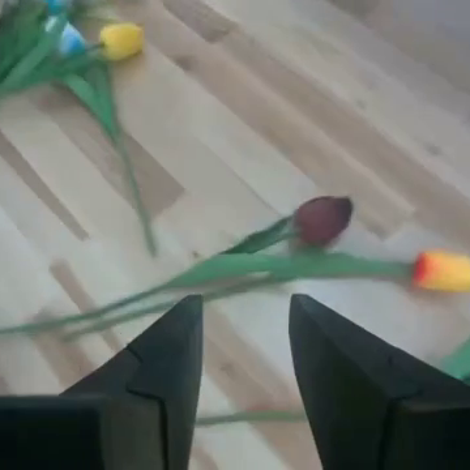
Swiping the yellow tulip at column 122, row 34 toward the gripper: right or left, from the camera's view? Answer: Right.
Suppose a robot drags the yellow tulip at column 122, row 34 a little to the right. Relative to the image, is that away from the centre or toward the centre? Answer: Toward the centre.
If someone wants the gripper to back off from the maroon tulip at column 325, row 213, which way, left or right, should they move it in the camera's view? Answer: Left.
